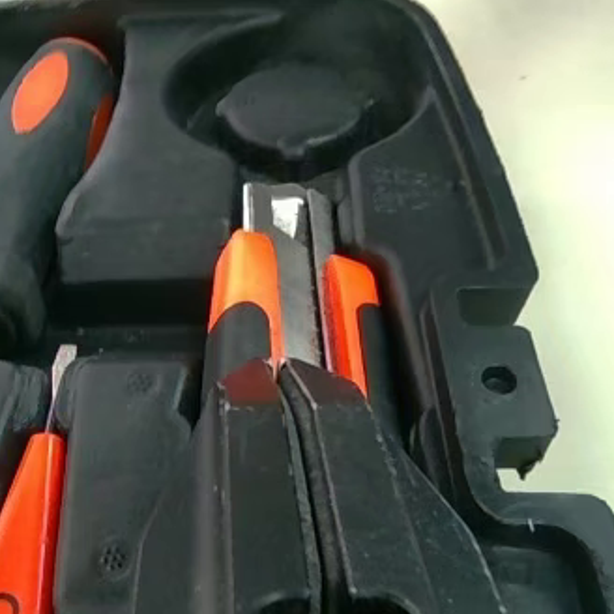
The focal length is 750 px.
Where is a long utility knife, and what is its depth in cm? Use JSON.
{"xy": [274, 279], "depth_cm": 12.5}
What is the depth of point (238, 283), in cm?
12.3
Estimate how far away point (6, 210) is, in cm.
14.2
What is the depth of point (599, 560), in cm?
9.2
